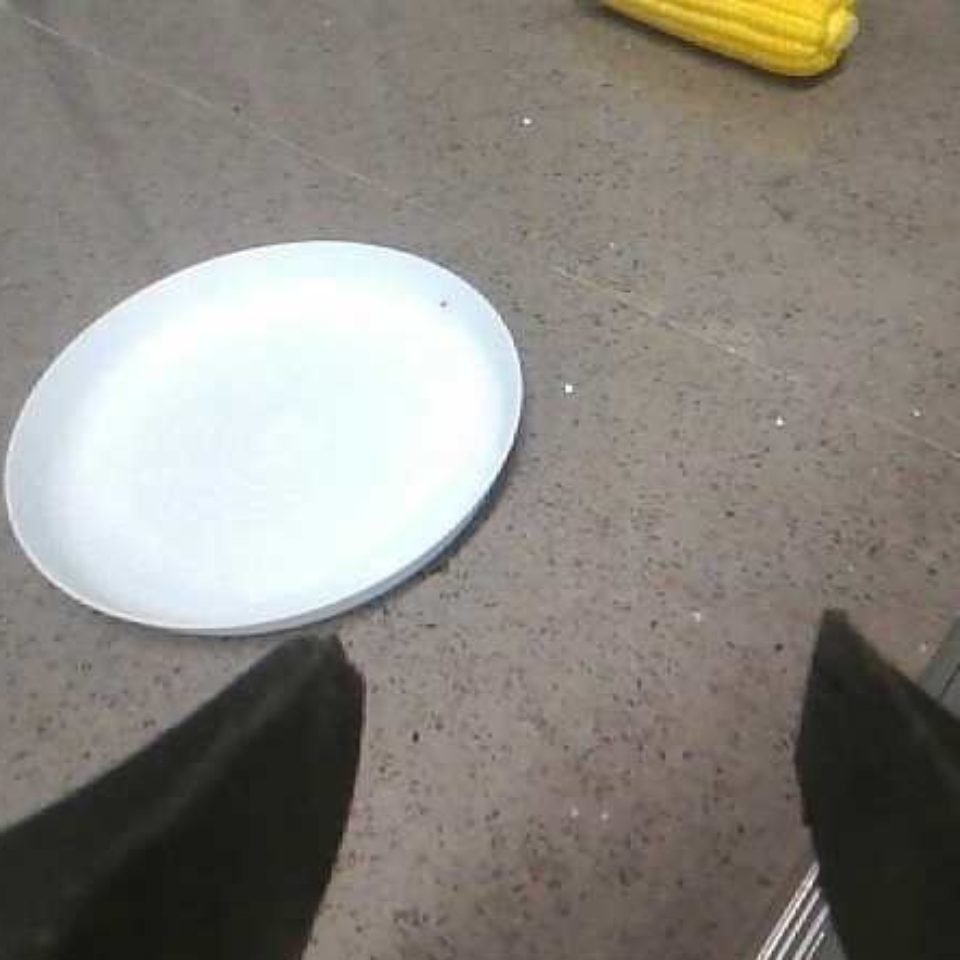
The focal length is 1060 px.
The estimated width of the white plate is 18.2 centimetres.
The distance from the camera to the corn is 50.0 centimetres.
